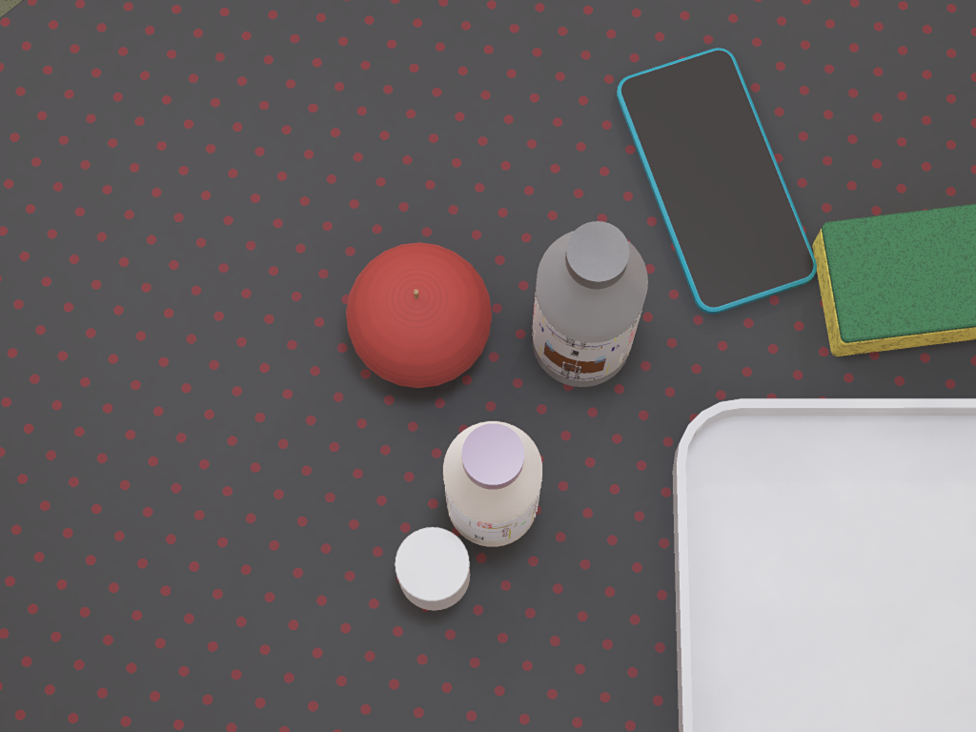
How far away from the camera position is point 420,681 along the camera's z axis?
1019mm

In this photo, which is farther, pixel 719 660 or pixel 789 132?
pixel 789 132

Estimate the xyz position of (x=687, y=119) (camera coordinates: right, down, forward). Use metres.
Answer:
(0.114, -0.140, 1.087)

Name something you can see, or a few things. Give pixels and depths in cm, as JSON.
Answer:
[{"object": "cylinder", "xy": [433, 568], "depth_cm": 99.0}, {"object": "phone", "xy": [716, 181], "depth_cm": 107.8}]

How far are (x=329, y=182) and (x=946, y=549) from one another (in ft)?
1.310

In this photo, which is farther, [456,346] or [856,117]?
[856,117]

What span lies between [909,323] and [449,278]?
0.250 m

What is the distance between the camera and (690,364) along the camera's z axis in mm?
1061

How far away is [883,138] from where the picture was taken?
43.02 inches

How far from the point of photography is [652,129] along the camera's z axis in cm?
108.5

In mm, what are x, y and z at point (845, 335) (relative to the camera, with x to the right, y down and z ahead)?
(193, -16, 1027)

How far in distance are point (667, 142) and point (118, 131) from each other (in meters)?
0.314

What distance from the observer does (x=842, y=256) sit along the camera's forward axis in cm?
103.7

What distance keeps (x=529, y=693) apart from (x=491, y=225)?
0.263 m

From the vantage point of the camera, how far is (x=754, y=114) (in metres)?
1.087

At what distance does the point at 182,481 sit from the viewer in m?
1.045

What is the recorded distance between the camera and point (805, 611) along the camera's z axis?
40.34 inches
